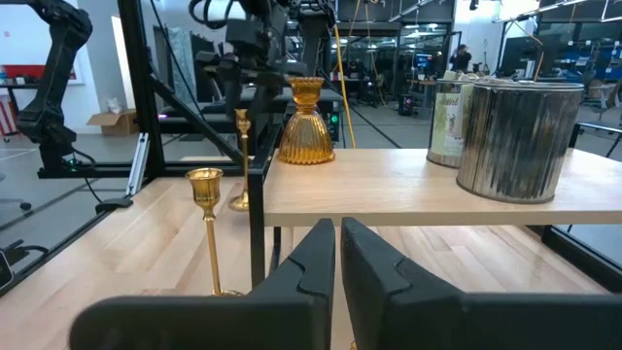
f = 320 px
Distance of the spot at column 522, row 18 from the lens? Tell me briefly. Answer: 3.47 m.
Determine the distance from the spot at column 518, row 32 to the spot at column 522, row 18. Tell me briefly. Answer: Estimated: 0.14 m.
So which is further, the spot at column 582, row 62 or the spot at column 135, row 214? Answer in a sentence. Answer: The spot at column 582, row 62 is deeper.
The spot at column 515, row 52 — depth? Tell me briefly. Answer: 3.44 m from the camera.
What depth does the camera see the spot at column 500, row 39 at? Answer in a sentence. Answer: The spot at column 500, row 39 sits about 3.56 m away.
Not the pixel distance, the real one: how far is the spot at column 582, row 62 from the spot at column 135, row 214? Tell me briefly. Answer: 4.54 m or so.
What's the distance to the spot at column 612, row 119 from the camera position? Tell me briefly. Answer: 3.49 m from the camera.
